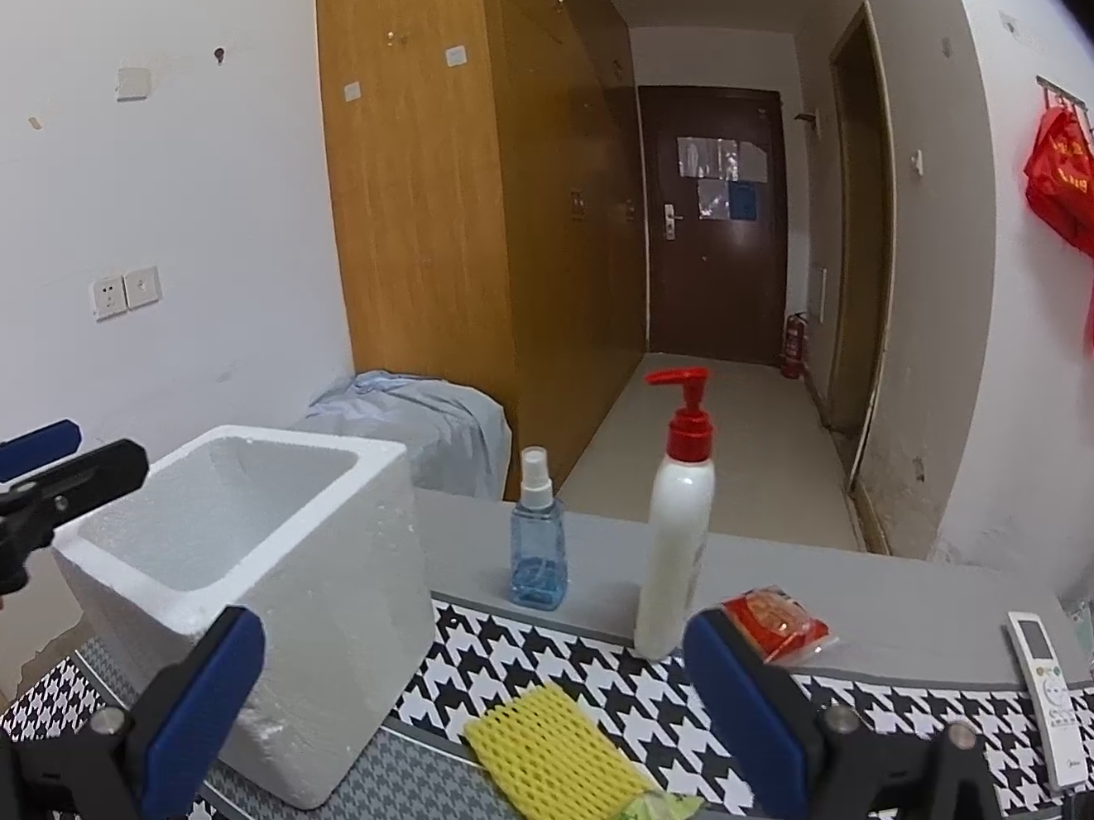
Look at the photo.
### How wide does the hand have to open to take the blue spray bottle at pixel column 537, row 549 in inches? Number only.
1.5

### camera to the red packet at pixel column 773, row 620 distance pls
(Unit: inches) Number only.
12.0

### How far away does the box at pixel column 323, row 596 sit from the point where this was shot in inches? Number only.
9.2

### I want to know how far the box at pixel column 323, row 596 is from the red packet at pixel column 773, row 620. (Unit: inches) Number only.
11.9

